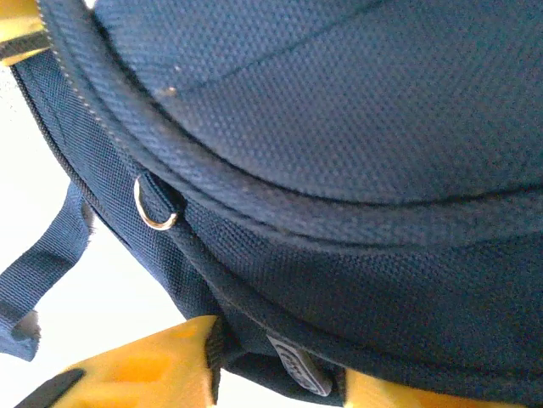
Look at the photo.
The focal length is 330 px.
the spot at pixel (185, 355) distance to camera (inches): 3
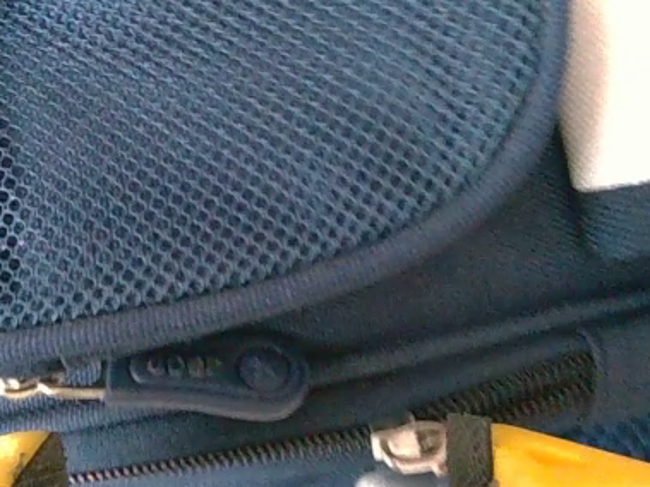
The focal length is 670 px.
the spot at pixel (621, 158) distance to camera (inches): 4
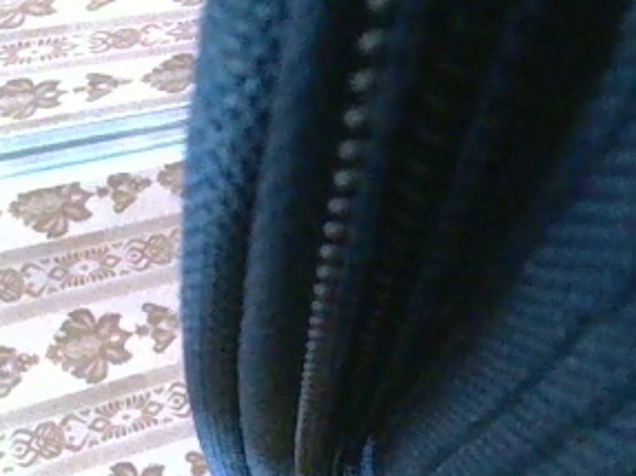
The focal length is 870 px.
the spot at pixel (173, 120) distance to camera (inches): 33
